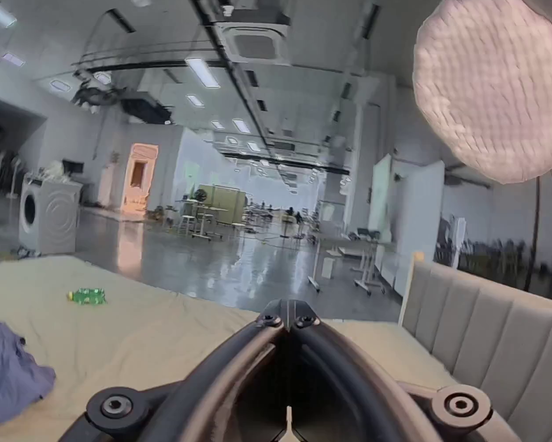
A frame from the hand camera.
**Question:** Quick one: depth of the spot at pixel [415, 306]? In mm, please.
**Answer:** 994 millimetres

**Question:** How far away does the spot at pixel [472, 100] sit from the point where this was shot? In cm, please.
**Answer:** 76.8 centimetres

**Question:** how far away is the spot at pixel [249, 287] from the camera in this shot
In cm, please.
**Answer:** 331.6 centimetres

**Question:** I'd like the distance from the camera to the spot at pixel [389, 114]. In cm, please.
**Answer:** 582.0 centimetres

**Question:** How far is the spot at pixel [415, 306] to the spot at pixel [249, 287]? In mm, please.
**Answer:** 2574 millimetres

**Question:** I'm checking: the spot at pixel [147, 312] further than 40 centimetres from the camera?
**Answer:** yes

